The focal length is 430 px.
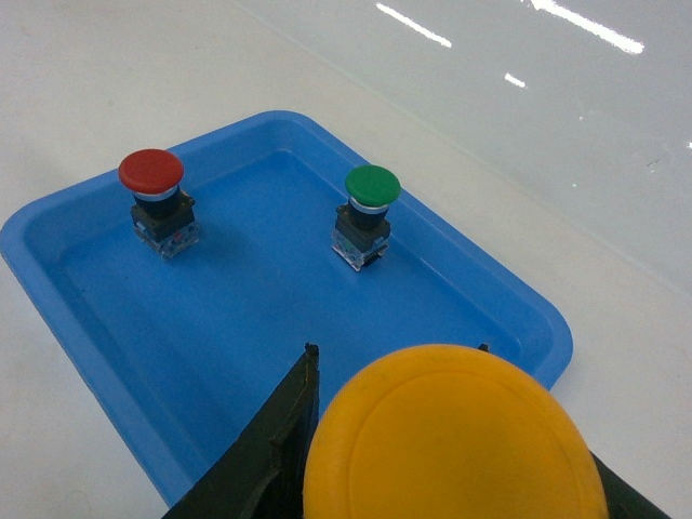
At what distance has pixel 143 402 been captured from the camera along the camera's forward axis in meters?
0.253

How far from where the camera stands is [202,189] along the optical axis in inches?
14.52

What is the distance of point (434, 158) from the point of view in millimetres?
456

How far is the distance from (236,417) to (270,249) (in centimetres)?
13.4

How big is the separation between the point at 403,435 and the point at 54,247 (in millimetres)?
326

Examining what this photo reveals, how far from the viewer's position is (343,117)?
1.563 ft

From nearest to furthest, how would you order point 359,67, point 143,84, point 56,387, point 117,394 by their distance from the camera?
point 117,394
point 56,387
point 143,84
point 359,67

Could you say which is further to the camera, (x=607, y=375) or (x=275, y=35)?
(x=275, y=35)

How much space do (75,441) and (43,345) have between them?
6.9 cm

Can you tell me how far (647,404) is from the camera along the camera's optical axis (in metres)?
0.310

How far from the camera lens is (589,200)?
0.422 meters

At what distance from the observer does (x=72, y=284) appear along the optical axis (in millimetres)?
294

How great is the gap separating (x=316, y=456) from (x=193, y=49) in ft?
1.873

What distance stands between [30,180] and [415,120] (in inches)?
14.98

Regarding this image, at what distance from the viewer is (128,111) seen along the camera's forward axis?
0.426m

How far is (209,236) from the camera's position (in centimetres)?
33.9

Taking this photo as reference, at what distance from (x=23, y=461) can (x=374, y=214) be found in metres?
0.248

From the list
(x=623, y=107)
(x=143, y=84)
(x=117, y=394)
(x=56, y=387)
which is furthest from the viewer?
(x=143, y=84)

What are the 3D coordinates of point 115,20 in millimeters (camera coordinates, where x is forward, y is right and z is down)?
(531, -290, -307)

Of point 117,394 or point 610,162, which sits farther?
point 610,162

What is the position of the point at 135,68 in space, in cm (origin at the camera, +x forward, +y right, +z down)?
(47.5, -23.6, -22.1)

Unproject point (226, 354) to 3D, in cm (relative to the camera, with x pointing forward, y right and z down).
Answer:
(28.2, -8.0, 5.7)
